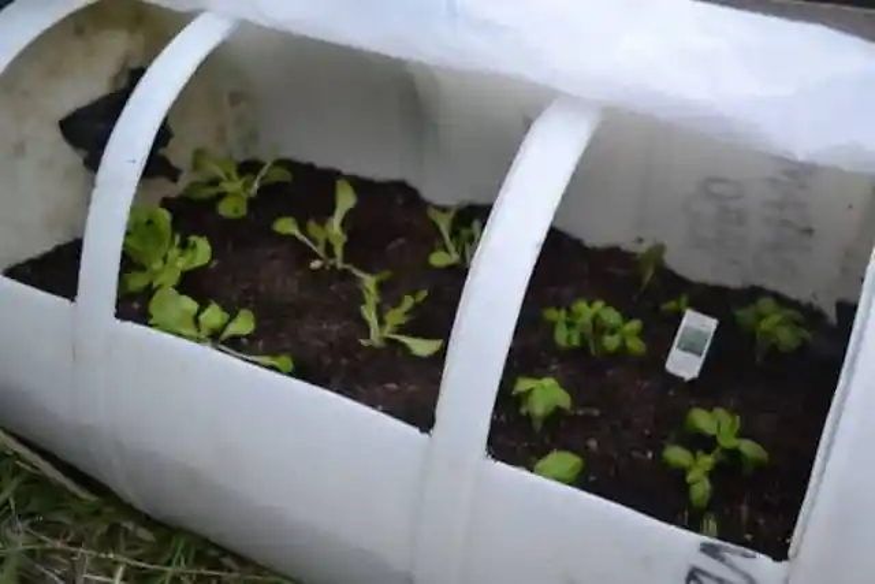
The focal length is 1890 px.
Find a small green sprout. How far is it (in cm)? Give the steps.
Location: (208, 326)
Opposite edges: (151, 301), (293, 363)
Apparent size = √((293 - 151)² + (363 - 301)²) = 155 px
Real size ≈ 15.2 cm
Distance from the camera = focal length × real size / apparent size = 1890 × 15.2 / 155 = 185.3 cm
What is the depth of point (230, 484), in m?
1.762
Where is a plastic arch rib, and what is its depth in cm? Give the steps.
Location: (118, 207)
Opposite edges: (105, 478), (196, 18)
Apparent size = √((196 - 105)² + (478 - 18)²) = 469 px
Real size ≈ 44.0 cm
Distance from the camera = focal length × real size / apparent size = 1890 × 44.0 / 469 = 177.3 cm
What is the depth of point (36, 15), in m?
1.885
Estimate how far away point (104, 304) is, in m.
1.774
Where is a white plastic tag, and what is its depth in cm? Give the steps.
Location: (691, 345)
Opposite edges: (678, 376), (702, 313)
Apparent size = √((702 - 678)² + (376 - 313)²) = 67 px
Real size ≈ 6.5 cm
Distance from the camera = focal length × real size / apparent size = 1890 × 6.5 / 67 = 183.4 cm
